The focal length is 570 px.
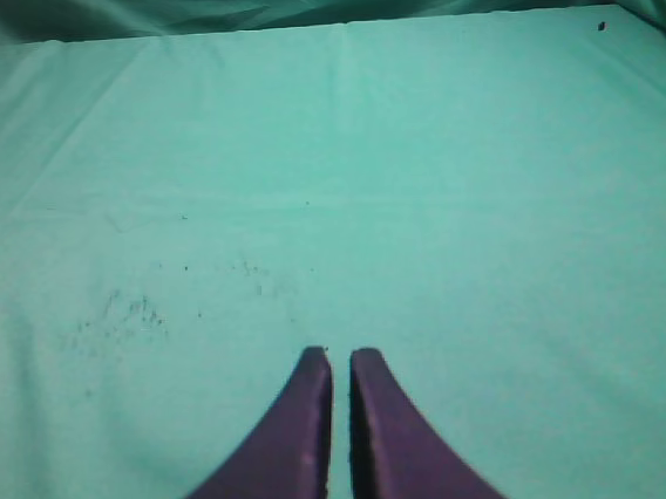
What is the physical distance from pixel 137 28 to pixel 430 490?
76.7cm

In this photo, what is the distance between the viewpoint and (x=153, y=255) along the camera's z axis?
1.210ft

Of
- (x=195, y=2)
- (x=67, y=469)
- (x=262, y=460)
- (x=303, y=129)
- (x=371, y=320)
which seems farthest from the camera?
(x=195, y=2)

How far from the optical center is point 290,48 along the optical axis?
0.61 m

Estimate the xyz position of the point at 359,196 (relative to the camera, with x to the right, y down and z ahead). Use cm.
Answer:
(1.8, -3.7, 39.5)

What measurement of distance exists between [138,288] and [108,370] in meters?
0.06

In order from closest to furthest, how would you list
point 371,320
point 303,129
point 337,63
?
point 371,320, point 303,129, point 337,63

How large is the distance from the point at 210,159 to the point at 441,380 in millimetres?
266

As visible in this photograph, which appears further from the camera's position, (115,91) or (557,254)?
(115,91)

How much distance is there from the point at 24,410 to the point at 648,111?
0.46 meters

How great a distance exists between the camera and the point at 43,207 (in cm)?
42.5

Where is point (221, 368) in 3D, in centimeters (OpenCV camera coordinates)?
(-5.6, 6.0, 29.5)

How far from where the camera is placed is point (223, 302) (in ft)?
1.08

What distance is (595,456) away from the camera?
24.2cm

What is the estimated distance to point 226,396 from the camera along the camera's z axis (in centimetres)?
28.2

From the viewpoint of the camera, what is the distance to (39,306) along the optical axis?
0.34 metres

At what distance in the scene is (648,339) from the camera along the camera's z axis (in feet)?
0.93

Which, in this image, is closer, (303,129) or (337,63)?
(303,129)

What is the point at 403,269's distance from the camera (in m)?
0.34

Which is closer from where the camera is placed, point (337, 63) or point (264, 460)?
point (264, 460)

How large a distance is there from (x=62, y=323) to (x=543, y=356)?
259mm

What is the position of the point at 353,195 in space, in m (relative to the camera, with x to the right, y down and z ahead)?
(0.014, -0.038, 0.398)

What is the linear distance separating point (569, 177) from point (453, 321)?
154 millimetres
